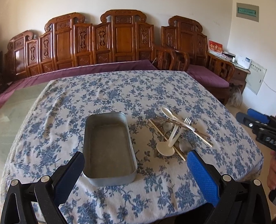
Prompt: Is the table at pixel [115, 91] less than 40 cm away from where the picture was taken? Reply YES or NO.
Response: NO.

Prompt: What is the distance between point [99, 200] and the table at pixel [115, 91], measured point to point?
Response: 48 cm.

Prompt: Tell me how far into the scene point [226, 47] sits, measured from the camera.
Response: 153 cm.

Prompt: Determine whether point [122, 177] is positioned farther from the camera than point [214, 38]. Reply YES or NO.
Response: NO.

